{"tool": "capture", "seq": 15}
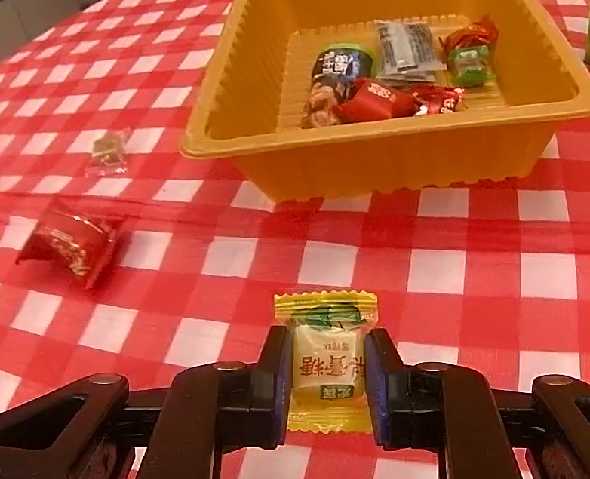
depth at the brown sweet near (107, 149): 0.392 meters
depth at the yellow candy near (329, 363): 0.138 meters
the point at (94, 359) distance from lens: 0.280 meters
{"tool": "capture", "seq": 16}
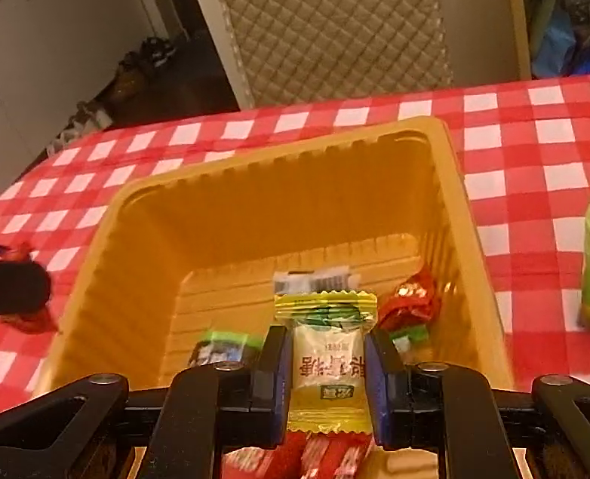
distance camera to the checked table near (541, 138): 0.379 meters
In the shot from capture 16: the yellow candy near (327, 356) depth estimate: 0.137 meters
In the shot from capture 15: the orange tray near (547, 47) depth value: 0.290 meters
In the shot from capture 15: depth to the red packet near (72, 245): 0.307 meters
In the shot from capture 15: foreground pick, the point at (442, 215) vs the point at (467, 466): the point at (467, 466)
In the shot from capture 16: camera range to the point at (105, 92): 2.749 meters
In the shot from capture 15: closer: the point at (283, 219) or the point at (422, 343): the point at (422, 343)
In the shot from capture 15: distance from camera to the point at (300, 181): 0.310 meters
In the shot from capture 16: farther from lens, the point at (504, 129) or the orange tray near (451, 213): the point at (504, 129)
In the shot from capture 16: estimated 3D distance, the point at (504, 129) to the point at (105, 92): 2.700 meters
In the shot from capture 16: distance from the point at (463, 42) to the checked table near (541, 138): 0.908 meters
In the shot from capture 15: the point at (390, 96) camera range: 0.339 meters
